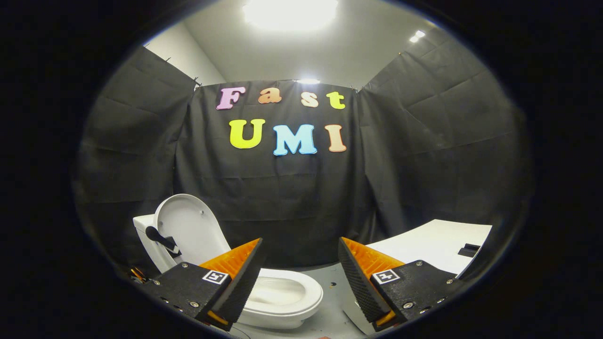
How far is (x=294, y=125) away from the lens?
4.132 ft

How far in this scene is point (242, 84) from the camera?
1229 mm

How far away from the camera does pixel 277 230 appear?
1097mm

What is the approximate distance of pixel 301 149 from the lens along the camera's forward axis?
48.53 inches

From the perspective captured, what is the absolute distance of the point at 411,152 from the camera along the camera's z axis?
33.93 inches

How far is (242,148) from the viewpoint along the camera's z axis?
3.706 ft

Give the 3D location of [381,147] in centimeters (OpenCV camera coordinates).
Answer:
(59.4, -25.9, 112.1)

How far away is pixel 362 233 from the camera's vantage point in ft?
3.936

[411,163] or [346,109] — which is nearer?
[411,163]

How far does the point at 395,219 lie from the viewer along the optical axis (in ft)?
2.970

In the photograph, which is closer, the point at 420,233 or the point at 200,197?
the point at 420,233

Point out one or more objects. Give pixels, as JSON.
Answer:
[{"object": "toilet", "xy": [282, 297]}]

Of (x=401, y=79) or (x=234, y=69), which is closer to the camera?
(x=401, y=79)

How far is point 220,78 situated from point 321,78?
1904mm

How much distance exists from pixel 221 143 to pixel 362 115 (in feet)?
4.347

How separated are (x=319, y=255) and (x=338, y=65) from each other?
299.8 centimetres

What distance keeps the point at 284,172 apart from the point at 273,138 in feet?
1.094

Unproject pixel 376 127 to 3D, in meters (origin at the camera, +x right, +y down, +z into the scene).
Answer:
(0.598, -0.477, 1.188)
